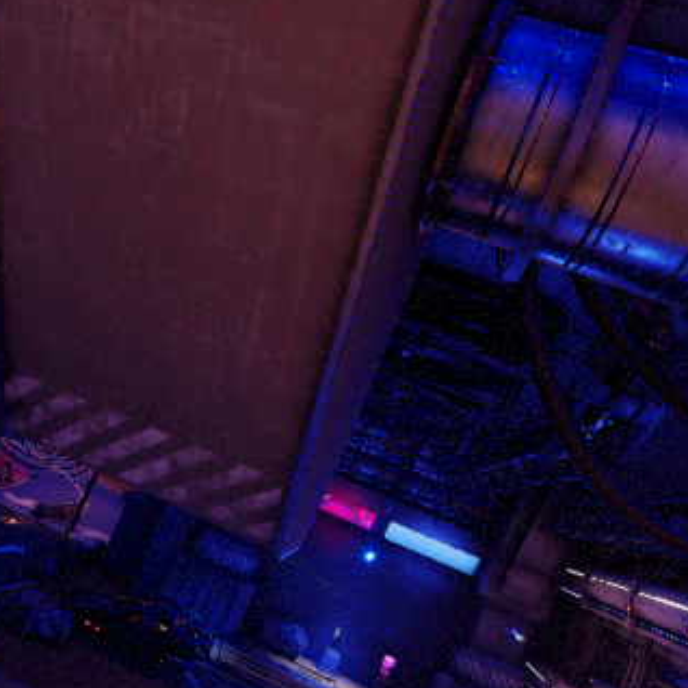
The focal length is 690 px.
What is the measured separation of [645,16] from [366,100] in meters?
3.11

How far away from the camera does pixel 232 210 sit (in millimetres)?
4444

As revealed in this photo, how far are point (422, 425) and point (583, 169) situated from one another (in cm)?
2023

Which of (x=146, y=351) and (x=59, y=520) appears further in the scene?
(x=59, y=520)

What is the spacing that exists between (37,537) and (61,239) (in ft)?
113

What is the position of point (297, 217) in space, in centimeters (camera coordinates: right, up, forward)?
(-31, 77, 433)

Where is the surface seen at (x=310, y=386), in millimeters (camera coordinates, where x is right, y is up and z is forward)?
(-260, -312, 4941)

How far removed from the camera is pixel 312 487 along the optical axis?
6.35 m

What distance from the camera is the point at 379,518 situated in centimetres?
3390

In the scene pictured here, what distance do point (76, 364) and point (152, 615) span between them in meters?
21.5

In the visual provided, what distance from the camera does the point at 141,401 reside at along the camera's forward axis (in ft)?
18.1

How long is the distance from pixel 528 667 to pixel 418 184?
104 feet

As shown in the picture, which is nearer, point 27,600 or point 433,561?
point 27,600

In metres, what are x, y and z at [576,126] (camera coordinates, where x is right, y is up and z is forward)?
(1.57, 1.48, 5.04)

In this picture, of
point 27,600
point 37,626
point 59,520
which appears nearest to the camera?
point 37,626

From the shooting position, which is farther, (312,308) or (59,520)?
(59,520)

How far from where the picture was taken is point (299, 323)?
471cm

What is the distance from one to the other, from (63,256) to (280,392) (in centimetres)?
191

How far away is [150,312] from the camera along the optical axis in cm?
505

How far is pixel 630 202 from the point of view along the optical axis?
5.27 m

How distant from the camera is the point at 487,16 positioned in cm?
553

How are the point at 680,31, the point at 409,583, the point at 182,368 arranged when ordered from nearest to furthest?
the point at 182,368
the point at 680,31
the point at 409,583

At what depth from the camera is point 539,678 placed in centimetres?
2976
